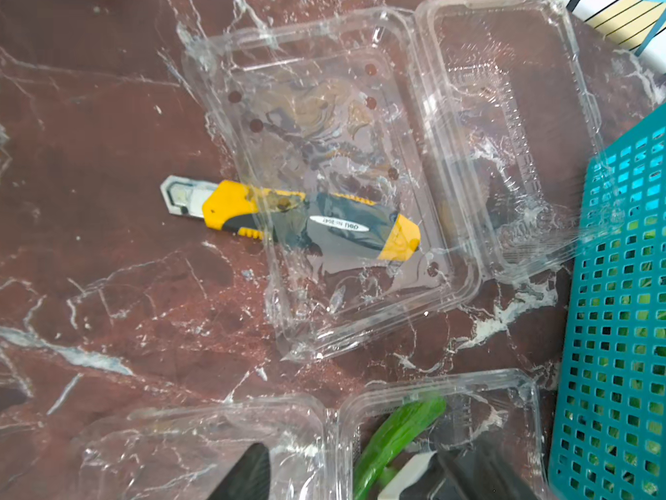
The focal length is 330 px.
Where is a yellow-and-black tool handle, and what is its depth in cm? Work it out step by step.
Pixel: (338, 222)
Edges: (166, 203), (420, 234)
Size in the image = sqrt((420 - 166)^2 + (234 - 203)^2) = 256 px
Physical size: about 15.6 cm
Depth = focal length * physical size / size in the image = 330 * 15.6 / 256 = 20.1 cm
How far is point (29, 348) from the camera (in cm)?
16.8
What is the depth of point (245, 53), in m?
0.22
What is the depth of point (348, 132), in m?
0.24
